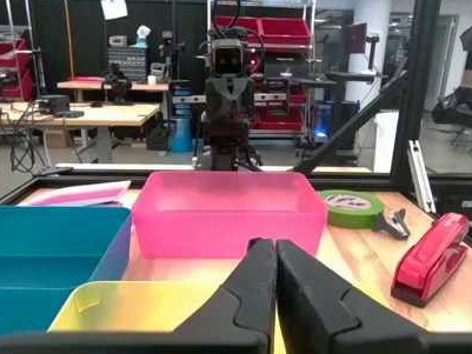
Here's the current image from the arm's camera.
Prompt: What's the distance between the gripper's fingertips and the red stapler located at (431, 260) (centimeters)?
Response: The gap from the gripper tips to the red stapler located at (431, 260) is around 37 cm.

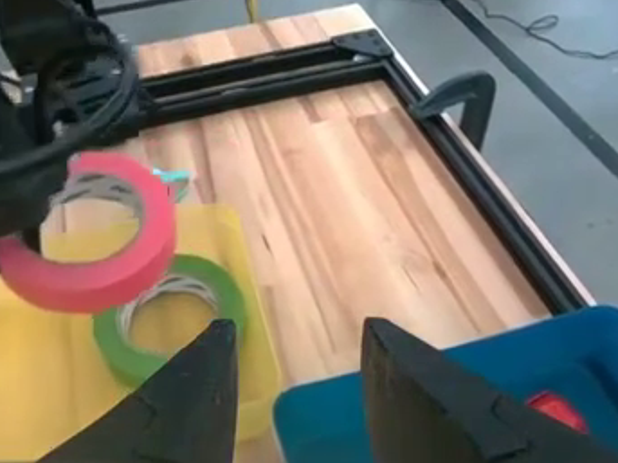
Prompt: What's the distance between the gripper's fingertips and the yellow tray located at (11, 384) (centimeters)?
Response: The gap from the gripper tips to the yellow tray located at (11, 384) is around 42 cm.

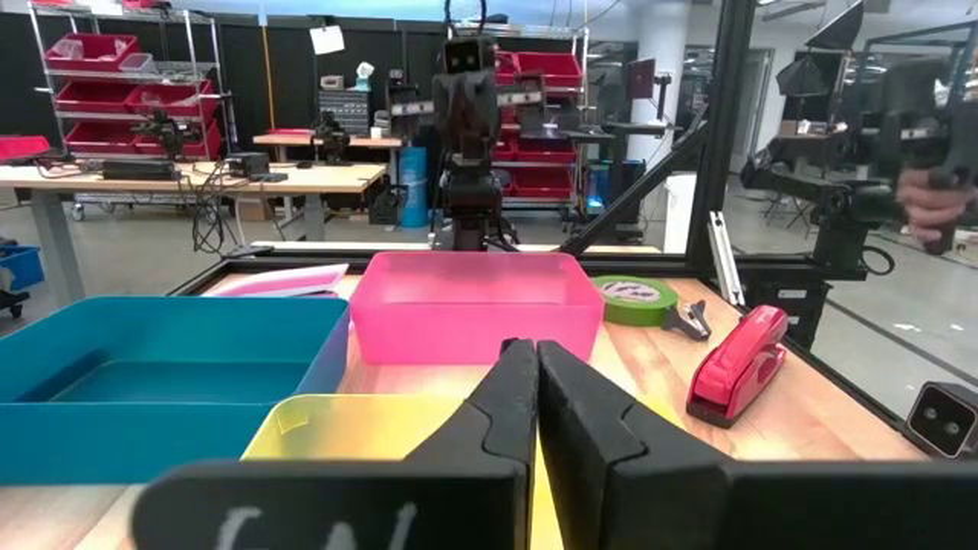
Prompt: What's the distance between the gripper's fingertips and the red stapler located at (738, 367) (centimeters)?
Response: The gap from the gripper tips to the red stapler located at (738, 367) is around 37 cm.

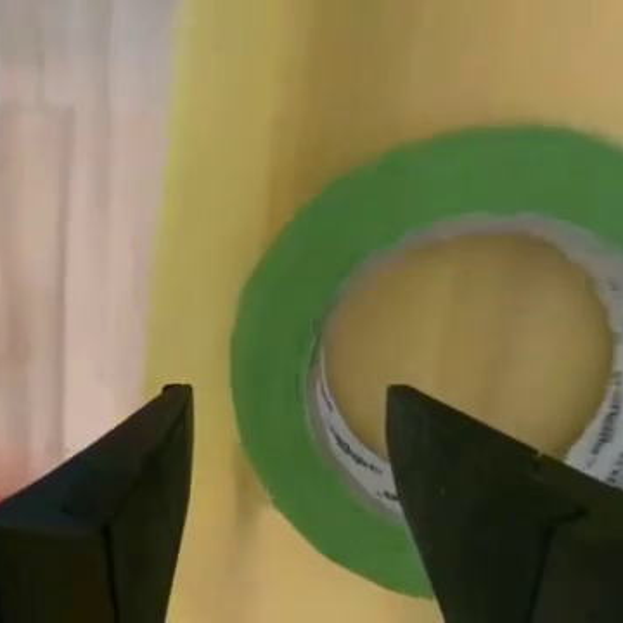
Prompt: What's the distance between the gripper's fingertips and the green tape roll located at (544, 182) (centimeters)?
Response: The gap from the gripper tips to the green tape roll located at (544, 182) is around 7 cm.

